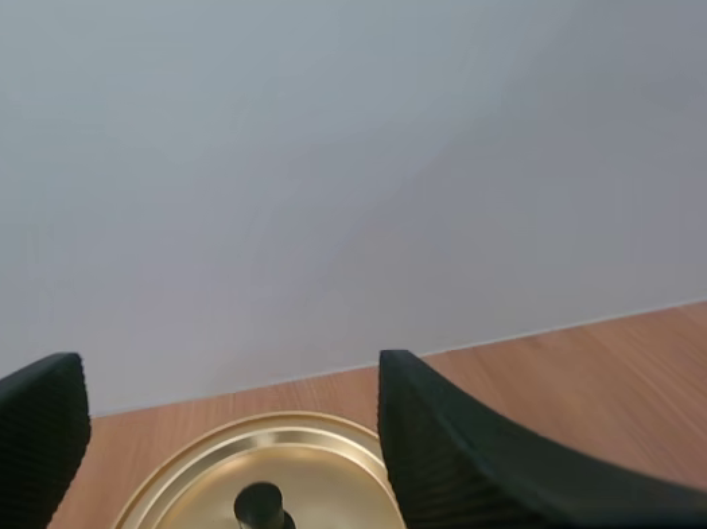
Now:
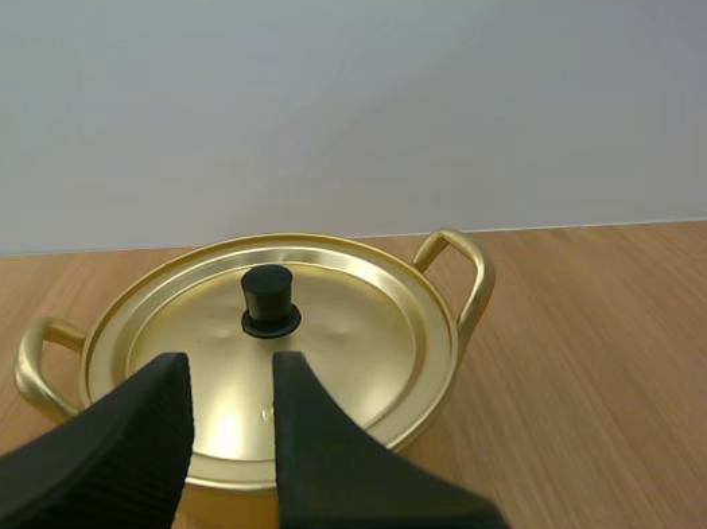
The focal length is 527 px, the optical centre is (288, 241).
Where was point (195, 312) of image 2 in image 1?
[194, 527]
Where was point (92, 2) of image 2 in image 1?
[61, 203]
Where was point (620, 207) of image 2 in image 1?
[585, 309]
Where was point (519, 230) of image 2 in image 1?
[495, 344]
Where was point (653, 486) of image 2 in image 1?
out of view
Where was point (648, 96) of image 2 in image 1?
[589, 211]
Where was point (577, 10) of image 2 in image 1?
[509, 150]
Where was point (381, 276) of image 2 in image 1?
[367, 457]
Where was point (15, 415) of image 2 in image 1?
out of view
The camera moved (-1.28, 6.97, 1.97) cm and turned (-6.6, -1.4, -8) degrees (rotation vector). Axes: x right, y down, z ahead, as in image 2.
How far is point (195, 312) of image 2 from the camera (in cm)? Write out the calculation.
Match in image 1: (194, 527)
Lens distortion: small
With the camera's turn undone = (194, 527) rotated by (6.6, 1.4, 8) degrees = (179, 438)
Disparity in y = 438 - 312 = 126 px
Pixels from centre = 438 - 241 = 197 px
Depth = (focal length × move down - pixels from centre × move ahead) / disparity = (527 × 6.97 - 197 × 1.97) / 126 = (3673.19 - 388.09) / 126 = 3285.1 / 126 = 26.1 cm
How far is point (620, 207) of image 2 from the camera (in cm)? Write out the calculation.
Match in image 1: (585, 309)
Lens distortion: small
With the camera's turn undone = (585, 309) rotated by (6.6, 1.4, 8) degrees = (590, 290)
Disparity in y = 290 - 207 = 83 px
Pixels from centre = 290 - 241 = 49 px
Depth = (focal length × move down - pixels from centre × move ahead) / disparity = (527 × 6.97 - 49 × 1.97) / 83 = (3673.19 - 96.53) / 83 = 3576.66 / 83 = 43.1 cm
